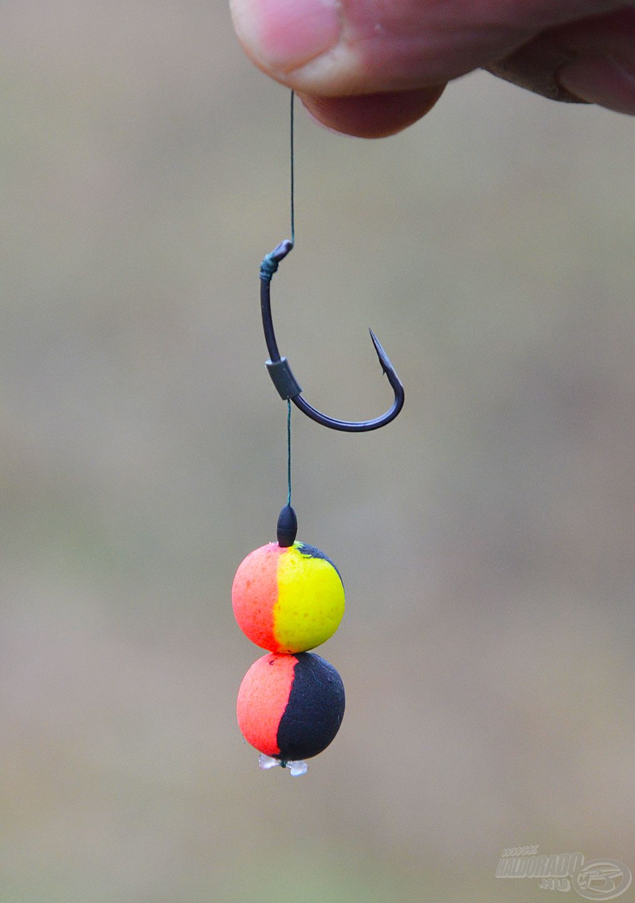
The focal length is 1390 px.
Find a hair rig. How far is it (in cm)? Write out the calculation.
Location: (291, 585)
Endpoints: (291, 98), (291, 769)
Size in the image = 769 - 98 = 671 px
Real size: about 6.0 cm
Depth = focal length * real size / size in the image = 1390 * 6.0 / 671 = 12.4 cm
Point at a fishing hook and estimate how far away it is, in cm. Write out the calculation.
Location: (287, 375)
Endpoints: (260, 266), (370, 428)
Size in the image = sqrt((370 - 260)^2 + (428 - 266)^2) = 196 px
Real size: about 1.8 cm
Depth = focal length * real size / size in the image = 1390 * 1.8 / 196 = 12.8 cm
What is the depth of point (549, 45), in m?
0.134
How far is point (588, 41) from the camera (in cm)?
13.3
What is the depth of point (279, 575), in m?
0.123
